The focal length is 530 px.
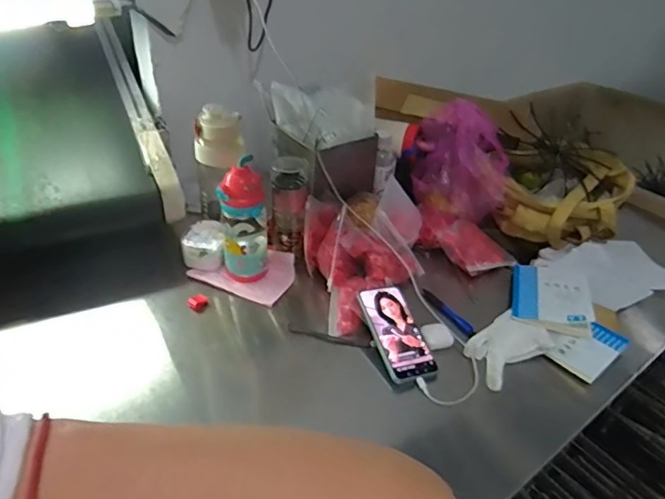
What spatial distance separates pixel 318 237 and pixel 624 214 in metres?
0.78

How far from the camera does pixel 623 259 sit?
99.7 centimetres

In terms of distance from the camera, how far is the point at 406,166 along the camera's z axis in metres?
1.09

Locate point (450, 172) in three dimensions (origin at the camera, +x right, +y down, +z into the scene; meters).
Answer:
(0.239, -0.156, 1.065)

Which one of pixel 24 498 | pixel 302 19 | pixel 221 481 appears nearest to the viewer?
pixel 24 498

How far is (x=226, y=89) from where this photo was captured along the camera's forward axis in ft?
3.80

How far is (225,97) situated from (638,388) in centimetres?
115.1

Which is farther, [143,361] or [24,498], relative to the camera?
[143,361]

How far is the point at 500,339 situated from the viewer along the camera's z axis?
2.678 ft

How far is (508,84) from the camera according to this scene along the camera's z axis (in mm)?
1784

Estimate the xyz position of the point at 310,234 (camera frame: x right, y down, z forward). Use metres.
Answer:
(-0.039, -0.027, 0.928)

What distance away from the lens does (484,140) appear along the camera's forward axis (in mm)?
1056

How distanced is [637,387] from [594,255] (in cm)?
43.0

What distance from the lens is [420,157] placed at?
1.09m

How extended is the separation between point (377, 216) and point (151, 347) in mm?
455

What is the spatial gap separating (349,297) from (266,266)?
0.602ft

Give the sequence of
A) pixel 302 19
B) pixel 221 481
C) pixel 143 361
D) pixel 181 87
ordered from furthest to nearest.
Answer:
pixel 302 19 → pixel 181 87 → pixel 143 361 → pixel 221 481

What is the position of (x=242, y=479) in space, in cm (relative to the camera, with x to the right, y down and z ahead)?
(-4.9, 12.5, 28.8)

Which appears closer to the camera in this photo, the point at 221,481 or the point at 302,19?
the point at 221,481

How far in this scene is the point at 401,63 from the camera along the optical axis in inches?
70.34

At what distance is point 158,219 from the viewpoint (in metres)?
0.98

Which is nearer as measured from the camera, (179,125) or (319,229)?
(319,229)

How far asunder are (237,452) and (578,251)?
87.8cm
